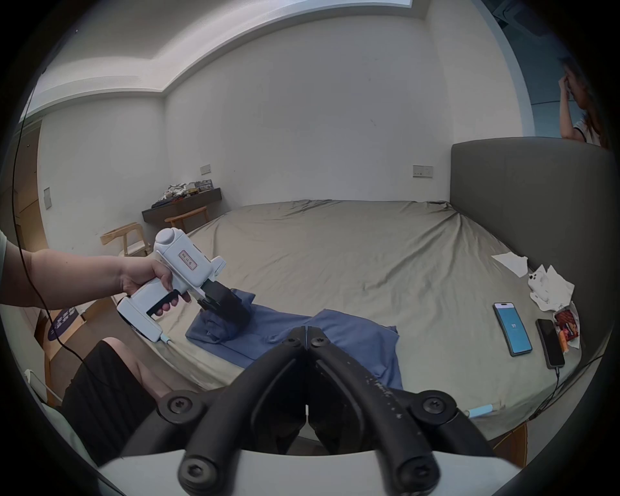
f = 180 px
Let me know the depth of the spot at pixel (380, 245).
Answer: About 685 mm
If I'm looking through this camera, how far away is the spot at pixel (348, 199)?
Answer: About 1499 mm
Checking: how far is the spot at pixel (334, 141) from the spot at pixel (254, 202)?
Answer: About 973 mm
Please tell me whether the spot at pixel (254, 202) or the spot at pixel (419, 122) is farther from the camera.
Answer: The spot at pixel (254, 202)
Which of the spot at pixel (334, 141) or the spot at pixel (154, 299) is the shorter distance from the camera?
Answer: The spot at pixel (154, 299)
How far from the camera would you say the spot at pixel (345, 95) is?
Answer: About 1113 mm
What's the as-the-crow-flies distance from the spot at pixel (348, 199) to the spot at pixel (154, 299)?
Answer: About 1487 mm
